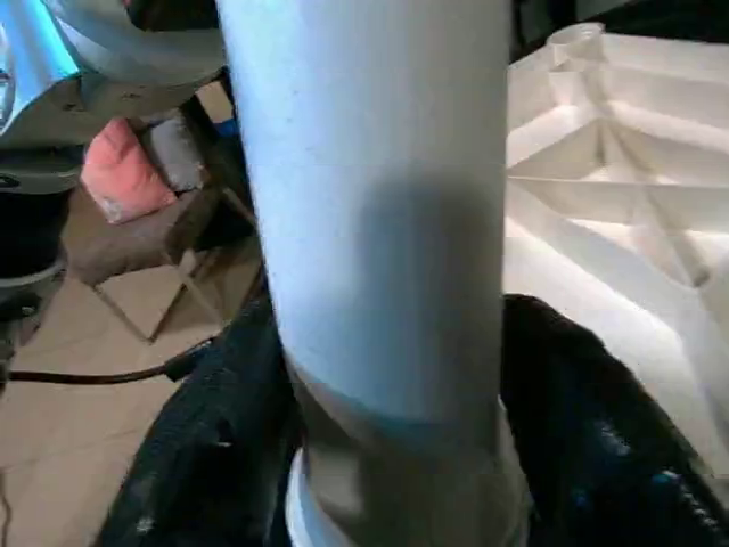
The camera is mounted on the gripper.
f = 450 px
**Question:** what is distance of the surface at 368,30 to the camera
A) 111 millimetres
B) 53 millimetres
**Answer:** B) 53 millimetres

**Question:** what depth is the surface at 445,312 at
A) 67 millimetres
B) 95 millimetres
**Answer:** A) 67 millimetres

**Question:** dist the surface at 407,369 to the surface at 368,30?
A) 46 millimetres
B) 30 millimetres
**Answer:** A) 46 millimetres

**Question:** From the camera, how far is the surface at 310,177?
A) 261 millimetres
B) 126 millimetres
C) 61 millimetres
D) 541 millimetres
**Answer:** C) 61 millimetres

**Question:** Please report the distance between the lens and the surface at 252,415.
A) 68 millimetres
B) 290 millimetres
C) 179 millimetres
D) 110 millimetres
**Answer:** A) 68 millimetres

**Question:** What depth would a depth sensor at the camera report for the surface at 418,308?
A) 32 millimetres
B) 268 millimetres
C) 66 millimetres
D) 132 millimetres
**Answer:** C) 66 millimetres

